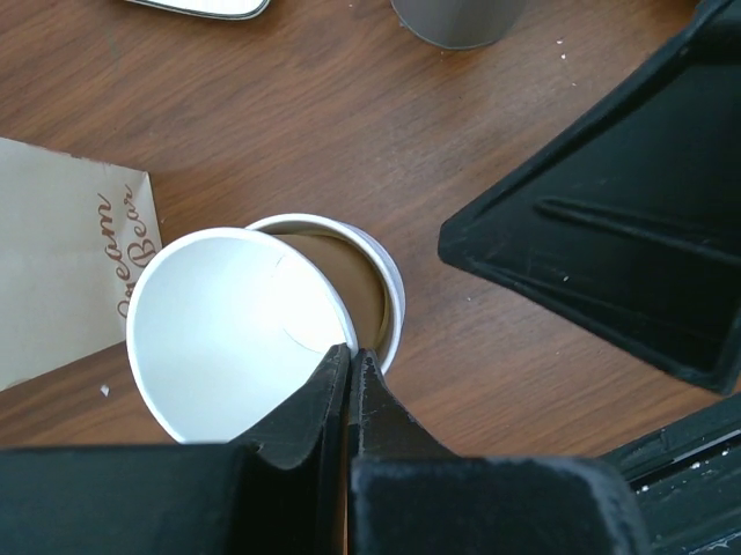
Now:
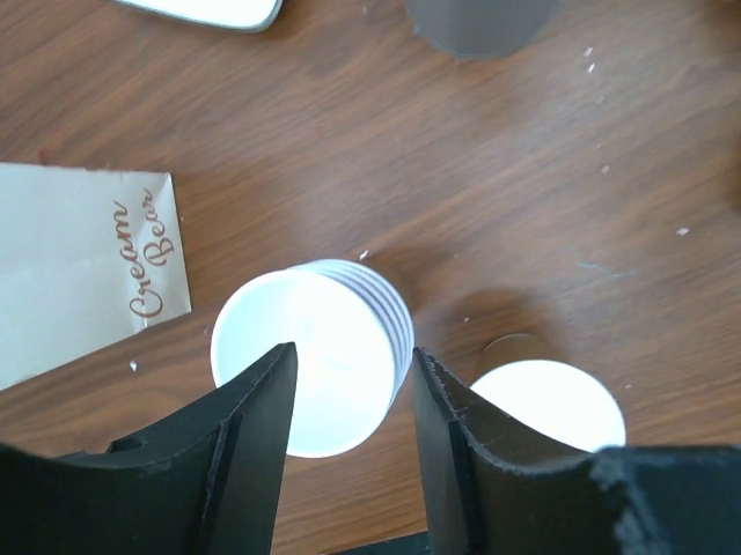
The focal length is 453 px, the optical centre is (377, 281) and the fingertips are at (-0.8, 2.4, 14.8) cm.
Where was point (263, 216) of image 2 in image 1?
[253, 211]
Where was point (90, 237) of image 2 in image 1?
[77, 230]
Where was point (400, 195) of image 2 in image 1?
[397, 181]
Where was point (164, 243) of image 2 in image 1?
[147, 244]
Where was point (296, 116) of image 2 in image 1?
[286, 108]
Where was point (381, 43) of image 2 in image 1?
[369, 36]
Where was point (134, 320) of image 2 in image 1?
[122, 324]
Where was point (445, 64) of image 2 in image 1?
[431, 55]
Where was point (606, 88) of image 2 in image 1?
[578, 74]
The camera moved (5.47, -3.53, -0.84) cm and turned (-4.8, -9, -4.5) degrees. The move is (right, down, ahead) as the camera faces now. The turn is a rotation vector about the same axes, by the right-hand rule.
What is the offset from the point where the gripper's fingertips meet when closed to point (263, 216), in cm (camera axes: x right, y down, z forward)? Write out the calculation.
In image 1: (253, 211)
Lens distortion: small
Corrected for the turn = (253, 211) rotated by (4.8, 9, 4.5) degrees = (333, 167)
Parallax in x = 333 - 263 = 70 px
Pixels from centre = 333 - 377 = -44 px
Depth = (focal length * move right - pixels from centre * move ahead) / parallax = (453 * 5.47 - (-44) * (-0.84)) / 70 = (2477.91 - 36.96) / 70 = 2440.95 / 70 = 34.9 cm
Right of the camera = (x - centre x) * depth / focal length = (263 - 377) * 34.9 / 453 = -8.8 cm
Down from the camera = (y - centre y) * depth / focal length = (216 - 281) * 34.9 / 453 = -5.0 cm
Offset = (right, down, depth) - fingertips = (-8.8, -5.0, 34.9) - (-0.8, 2.4, 14.8) = (-8.0, -7.4, 20.1) cm
Is that point where the fingertips would close? no
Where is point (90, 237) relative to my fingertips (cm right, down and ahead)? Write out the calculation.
In image 1: (77, 230)
Lens distortion: small
Corrected for the turn = (77, 230) rotated by (4.8, 9, 4.5) degrees = (173, 178)
Parallax in x = 173 - 90 = 83 px
Pixels from centre = 173 - 377 = -204 px
Depth = (focal length * move right - pixels from centre * move ahead) / parallax = (453 * 5.47 - (-204) * (-0.84)) / 83 = (2477.91 - 171.36) / 83 = 2306.55 / 83 = 27.8 cm
Right of the camera ~ -17.9 cm
Down from the camera ~ -2.7 cm
Offset = (right, down, depth) - fingertips = (-17.9, -2.7, 27.8) - (-0.8, 2.4, 14.8) = (-17.1, -5.1, 13.0) cm
Is that point where the fingertips would close? no
